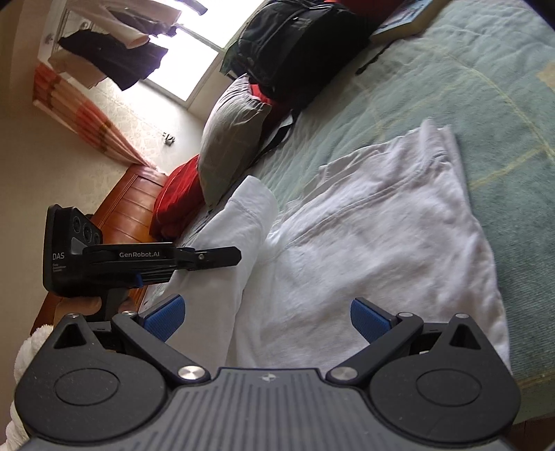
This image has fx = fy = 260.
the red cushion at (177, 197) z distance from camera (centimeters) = 122
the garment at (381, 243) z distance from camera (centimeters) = 19
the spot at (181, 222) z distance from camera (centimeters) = 127
